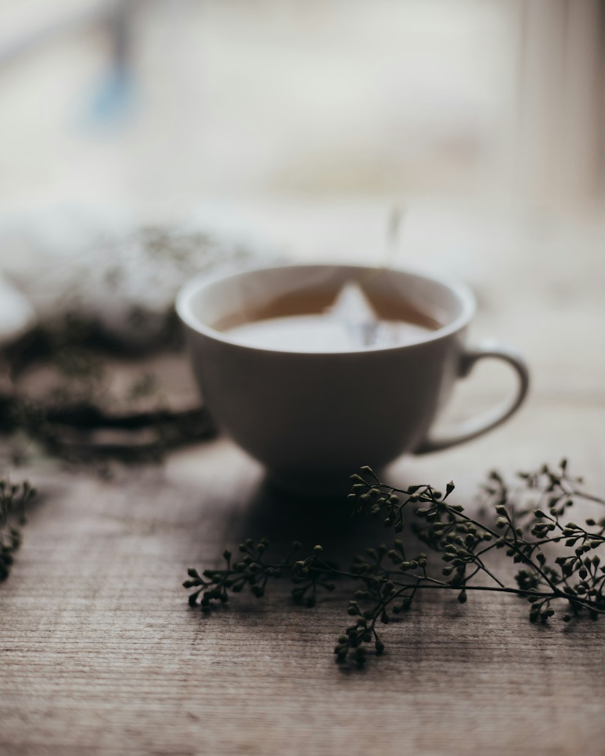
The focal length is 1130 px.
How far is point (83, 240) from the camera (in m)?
0.495
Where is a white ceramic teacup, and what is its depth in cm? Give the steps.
Position in the image: (336, 386)
Endpoints: (194, 361), (527, 389)
Span in the image = sqrt((527 - 194)^2 + (389 - 361)^2) = 334 px
Real span ≈ 10.7 cm
Depth = focal length * real span / span in the image = 1130 * 10.7 / 334 = 36.2 cm
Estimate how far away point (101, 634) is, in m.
0.323
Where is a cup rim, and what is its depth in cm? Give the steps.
Position in the image: (254, 268)
Endpoints: (175, 302), (474, 307)
Span in the image = sqrt((474 - 175)^2 + (307 - 302)^2) = 299 px
Real span ≈ 10.2 cm
Depth = focal length * real span / span in the image = 1130 * 10.2 / 299 = 38.5 cm
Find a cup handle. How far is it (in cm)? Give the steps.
Position in the image: (490, 414)
Endpoints: (423, 453), (515, 352)
Span in the image = sqrt((515 - 423)^2 + (453 - 352)^2) = 137 px
Real span ≈ 4.7 cm
Depth = focal length * real span / span in the image = 1130 * 4.7 / 137 = 38.8 cm
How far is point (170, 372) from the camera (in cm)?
46.1
